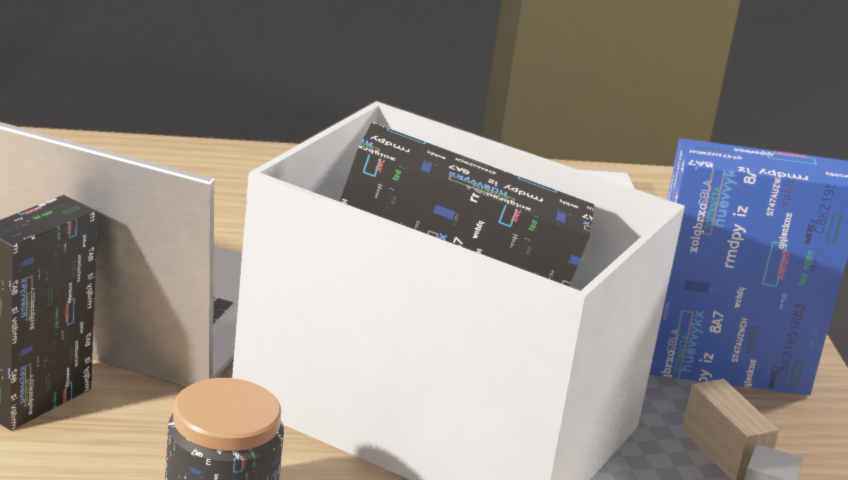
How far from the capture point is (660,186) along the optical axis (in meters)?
1.982

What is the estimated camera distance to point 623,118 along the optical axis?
3.018 meters

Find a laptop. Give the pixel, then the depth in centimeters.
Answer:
(138, 253), 142.7 centimeters

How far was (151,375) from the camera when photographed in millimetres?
1497

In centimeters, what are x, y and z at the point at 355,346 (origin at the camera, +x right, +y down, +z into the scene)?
(-5.5, 8.6, 138.7)

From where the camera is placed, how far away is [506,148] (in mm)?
1480

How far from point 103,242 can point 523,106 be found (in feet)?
5.347

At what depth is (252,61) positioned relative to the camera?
3756mm

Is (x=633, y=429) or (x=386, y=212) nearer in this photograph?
(x=386, y=212)

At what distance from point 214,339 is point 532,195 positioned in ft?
1.100

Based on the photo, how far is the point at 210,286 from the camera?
1.422 meters

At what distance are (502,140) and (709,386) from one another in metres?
1.544

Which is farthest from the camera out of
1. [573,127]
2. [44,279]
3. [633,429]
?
[573,127]

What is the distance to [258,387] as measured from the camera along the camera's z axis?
1322mm

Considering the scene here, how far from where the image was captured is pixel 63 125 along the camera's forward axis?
335.0cm

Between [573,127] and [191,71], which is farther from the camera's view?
[191,71]

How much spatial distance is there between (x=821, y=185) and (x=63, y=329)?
0.664 m

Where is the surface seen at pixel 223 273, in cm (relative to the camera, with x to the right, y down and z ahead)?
(-19.4, 3.2, 165.4)

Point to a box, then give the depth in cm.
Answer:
(752, 266), 154.4 cm
